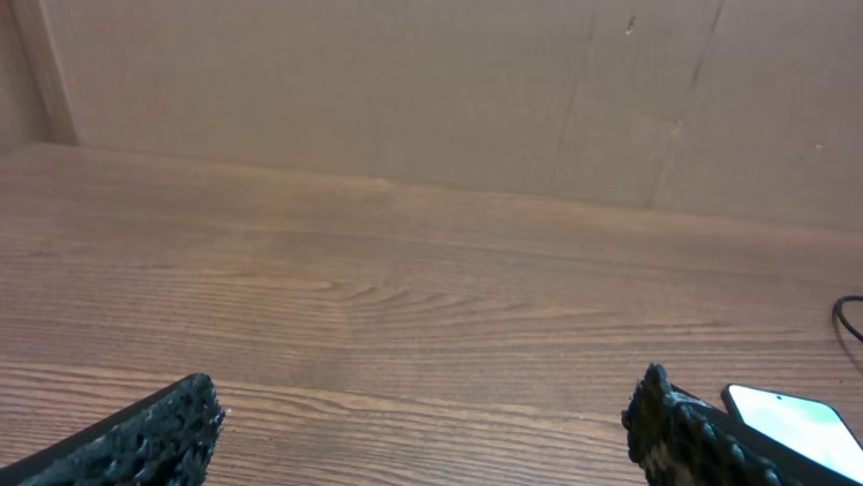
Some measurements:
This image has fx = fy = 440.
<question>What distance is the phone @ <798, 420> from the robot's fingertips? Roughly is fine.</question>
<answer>0.35 m</answer>
